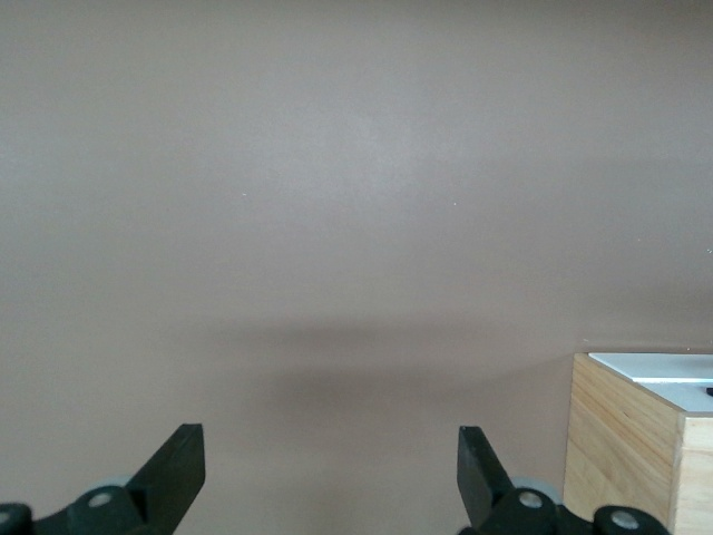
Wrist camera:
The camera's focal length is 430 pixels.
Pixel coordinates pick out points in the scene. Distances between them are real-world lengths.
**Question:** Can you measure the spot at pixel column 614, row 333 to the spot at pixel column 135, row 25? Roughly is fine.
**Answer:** ~749 millimeters

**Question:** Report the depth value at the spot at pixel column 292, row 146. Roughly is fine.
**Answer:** ~556 millimeters

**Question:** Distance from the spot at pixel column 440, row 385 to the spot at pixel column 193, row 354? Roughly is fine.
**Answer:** ~340 millimeters

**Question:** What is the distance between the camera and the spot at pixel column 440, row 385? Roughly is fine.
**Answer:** ~596 millimeters

